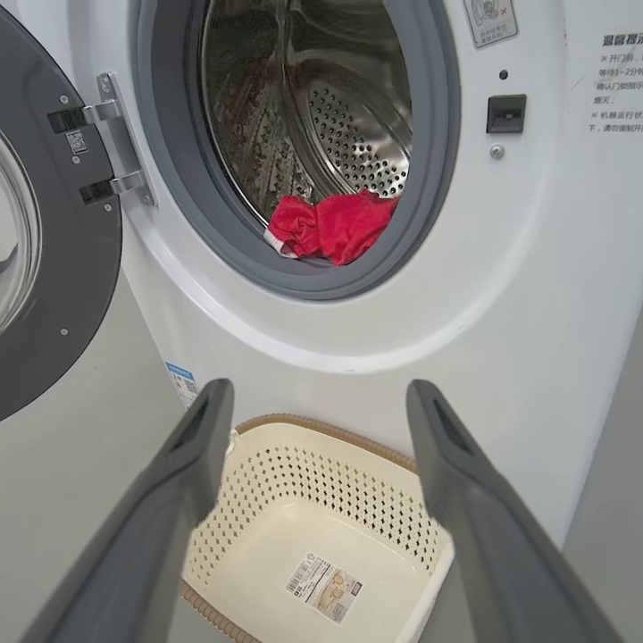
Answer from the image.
| the small warning sticker near (324, 586) end-to-end length | 0.080 meters |
| the small warning sticker near (324, 586) breadth | 0.054 meters |
| the washing machine near (22, 162) distance from lens | 0.415 meters |
| distance between the cream basket near (320, 492) and the washing machine near (22, 162) | 0.512 meters |
